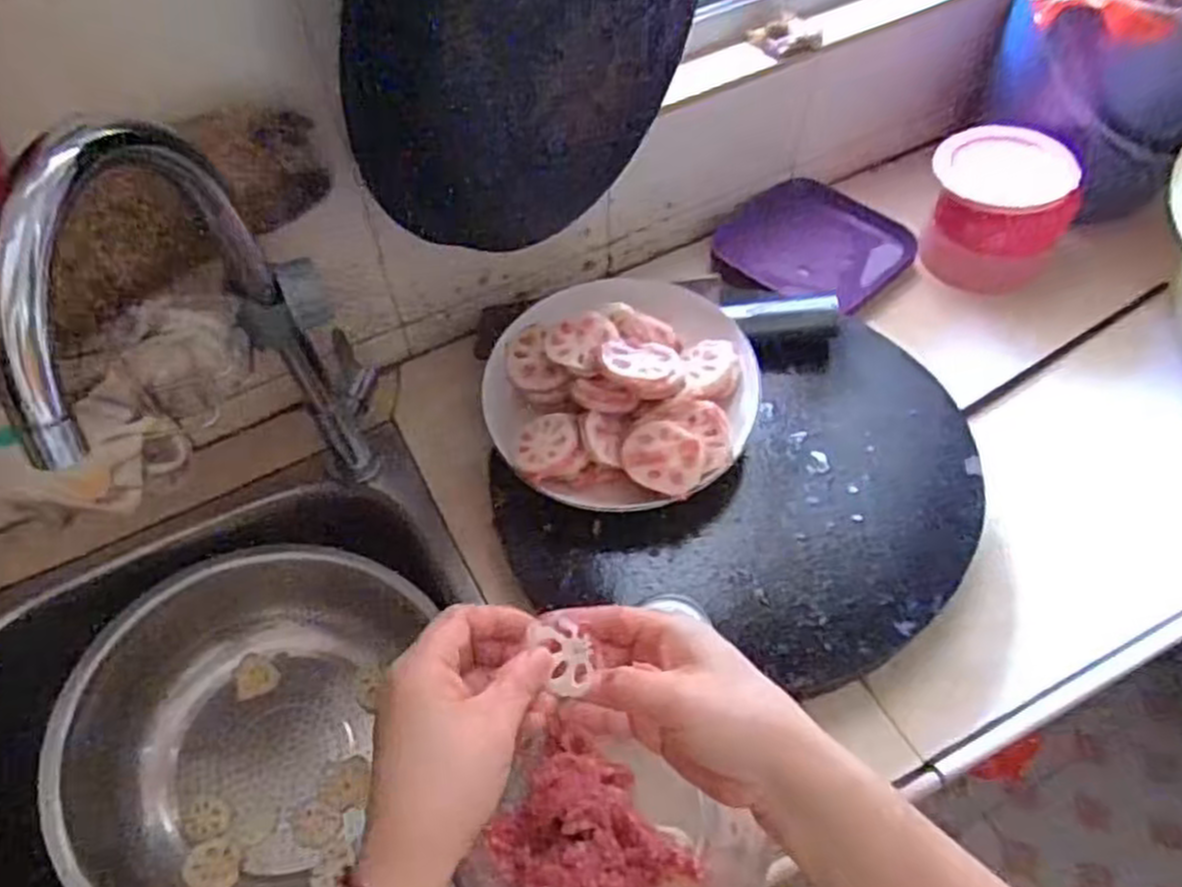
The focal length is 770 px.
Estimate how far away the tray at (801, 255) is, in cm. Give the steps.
Edge pixels: (729, 214), (899, 276)
True size ≈ 16.5 cm
Size in pixels = sqrt((899 - 729)^2 + (276 - 214)^2) = 181 px
Distance = focal length * true size / size in pixels = 770 * 16.5 / 181 = 70.2 cm
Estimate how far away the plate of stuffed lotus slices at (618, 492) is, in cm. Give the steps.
Edge pixels: (481, 394), (761, 394)
True size ≈ 20.0 cm
Size in pixels = 761 - 481 = 280 px
Distance = focal length * true size / size in pixels = 770 * 20.0 / 280 = 55.0 cm
